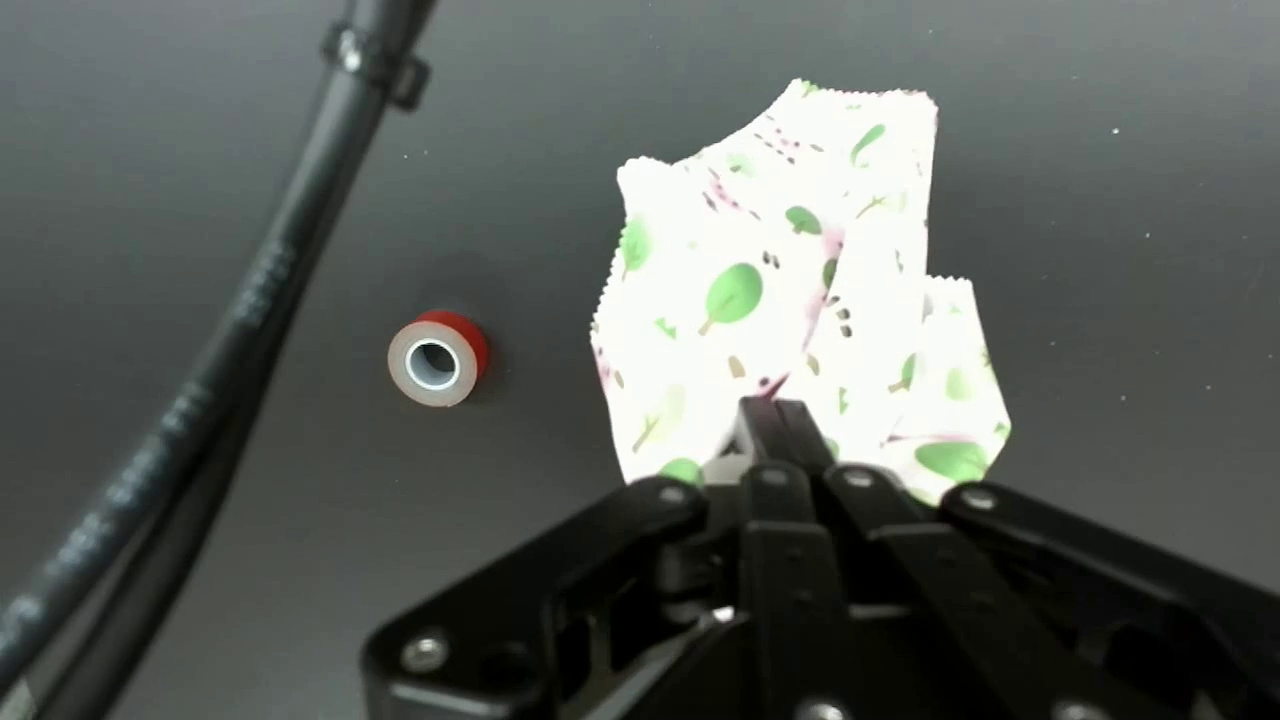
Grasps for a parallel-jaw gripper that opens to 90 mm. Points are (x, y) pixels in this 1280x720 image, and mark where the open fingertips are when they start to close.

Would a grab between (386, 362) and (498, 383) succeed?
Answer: Yes

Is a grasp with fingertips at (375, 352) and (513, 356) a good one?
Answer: Yes

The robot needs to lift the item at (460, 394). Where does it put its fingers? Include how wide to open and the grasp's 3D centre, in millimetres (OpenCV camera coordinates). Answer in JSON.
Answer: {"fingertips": [[395, 312], [491, 394]], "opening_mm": 73, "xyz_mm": [-117, -6, 432]}

